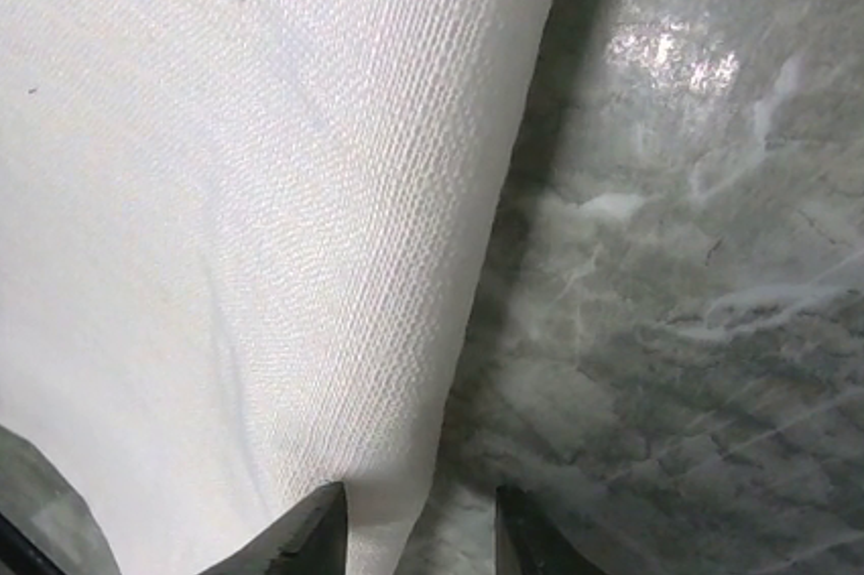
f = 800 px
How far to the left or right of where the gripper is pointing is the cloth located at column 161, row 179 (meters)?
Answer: left 0.049 meters
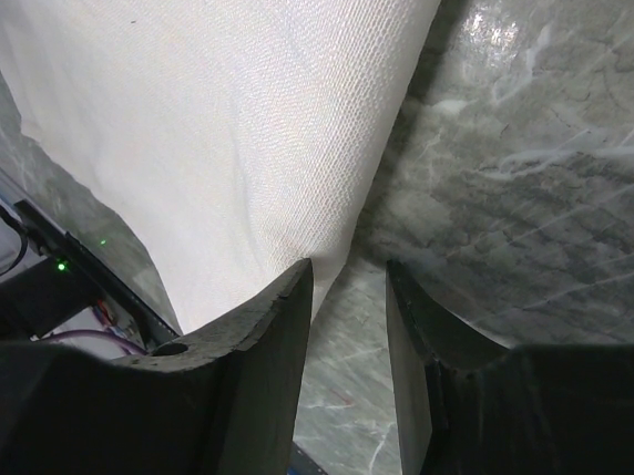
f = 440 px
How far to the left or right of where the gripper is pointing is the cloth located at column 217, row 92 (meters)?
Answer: left 0.045 meters
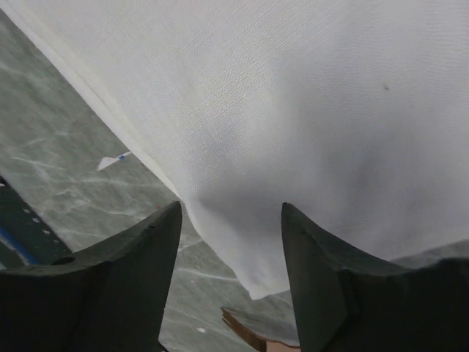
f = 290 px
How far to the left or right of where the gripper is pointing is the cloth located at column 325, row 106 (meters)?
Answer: right 0.043 meters
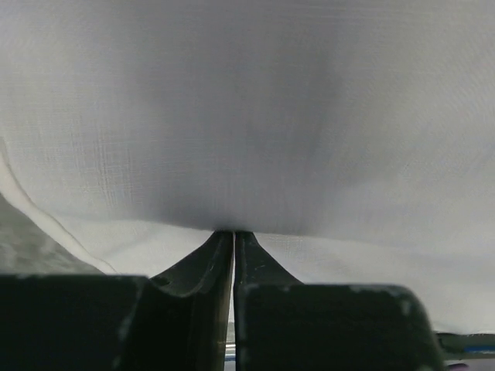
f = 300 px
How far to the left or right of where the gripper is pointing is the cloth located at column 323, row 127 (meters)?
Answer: right 0.032 meters
